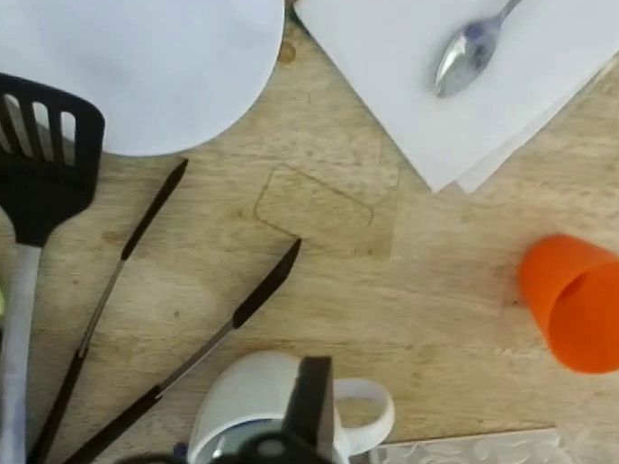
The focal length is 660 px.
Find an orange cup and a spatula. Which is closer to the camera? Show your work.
Orange cup: at (594, 302), depth ~ 44.3 cm
Spatula: at (36, 173), depth ~ 38.2 cm
Depths: 38.2 < 44.3
Closer: spatula
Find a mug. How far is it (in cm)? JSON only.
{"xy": [247, 389], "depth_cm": 38.5}
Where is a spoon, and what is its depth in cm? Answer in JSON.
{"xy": [468, 57], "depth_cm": 39.3}
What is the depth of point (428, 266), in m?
0.458
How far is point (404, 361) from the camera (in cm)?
48.6
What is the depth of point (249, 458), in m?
0.112
